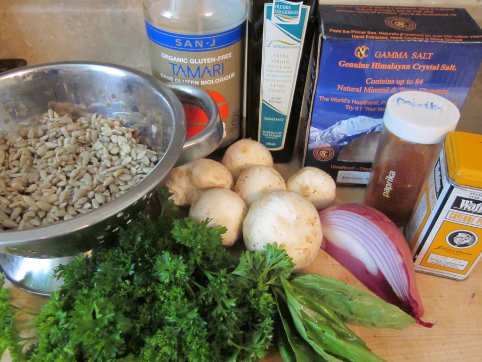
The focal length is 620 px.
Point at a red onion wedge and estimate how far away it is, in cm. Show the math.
Position in the image: (373, 254)
Edges: (332, 207), (433, 324)
Span in pixels = sqrt((433 - 332)^2 + (324 - 207)^2) = 155 px
Physical span ≈ 9.7 cm
Distance = focal length * physical span / span in pixels = 620 * 9.7 / 155 = 38.8 cm
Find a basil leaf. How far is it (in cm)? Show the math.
Position in the image: (352, 302)
Edges: (293, 278), (409, 324)
Span in pixels = sqrt((409 - 293)^2 + (324 - 278)^2) = 125 px
Physical span ≈ 7.2 cm
Distance = focal length * physical span / span in pixels = 620 * 7.2 / 125 = 35.7 cm
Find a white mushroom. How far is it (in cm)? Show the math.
Position in the image: (284, 226)
Edges: (248, 209), (320, 242)
Span in pixels = sqrt((320 - 248)^2 + (242 - 209)^2) = 79 px
Physical span ≈ 4.8 cm
Distance = focal length * physical span / span in pixels = 620 * 4.8 / 79 = 37.7 cm
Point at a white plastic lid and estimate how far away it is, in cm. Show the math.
Position in the image: (421, 117)
Edges: (385, 113), (457, 120)
Span in pixels = sqrt((457 - 385)^2 + (120 - 113)^2) = 72 px
Physical span ≈ 4.3 cm
Distance = focal length * physical span / span in pixels = 620 * 4.3 / 72 = 37.0 cm
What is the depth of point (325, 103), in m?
0.404
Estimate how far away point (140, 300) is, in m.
0.343
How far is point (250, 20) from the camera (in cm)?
40.2
